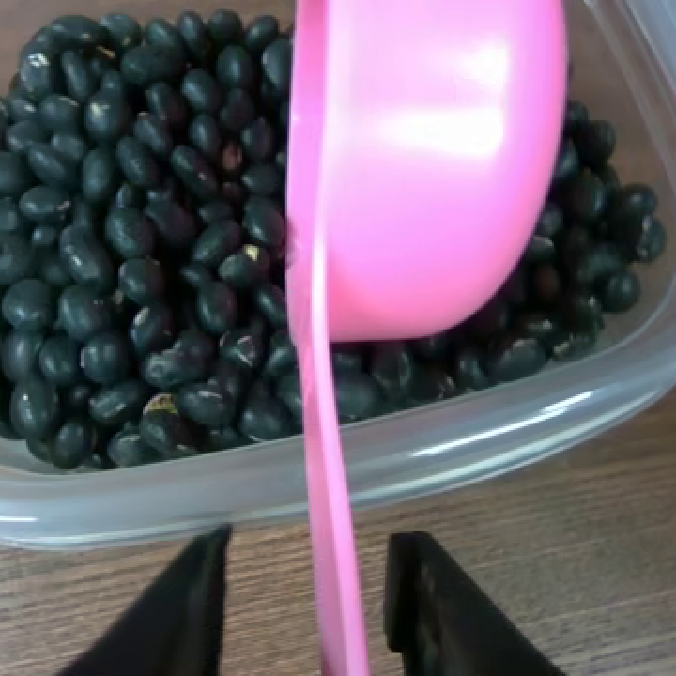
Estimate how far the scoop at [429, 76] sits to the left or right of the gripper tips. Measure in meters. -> right 0.014
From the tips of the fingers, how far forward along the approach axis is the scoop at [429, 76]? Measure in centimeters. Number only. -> 0.9
